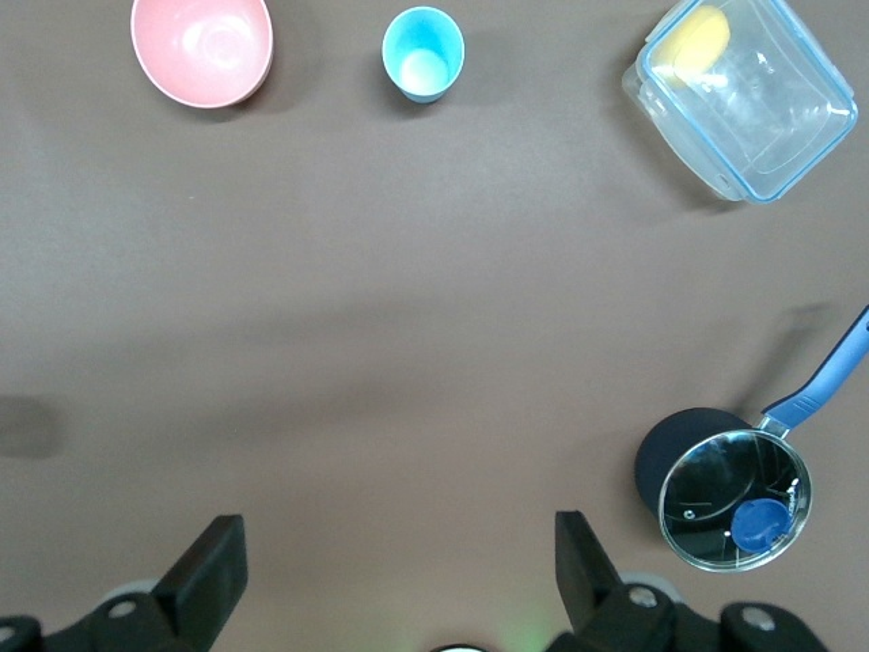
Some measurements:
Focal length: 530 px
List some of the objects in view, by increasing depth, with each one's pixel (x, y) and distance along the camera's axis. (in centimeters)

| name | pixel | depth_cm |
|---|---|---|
| yellow object | [699, 41] | 51.4 |
| clear plastic container | [743, 93] | 52.6 |
| pink bowl | [200, 53] | 53.9 |
| blue cup | [422, 53] | 54.9 |
| glass pot lid | [735, 500] | 59.6 |

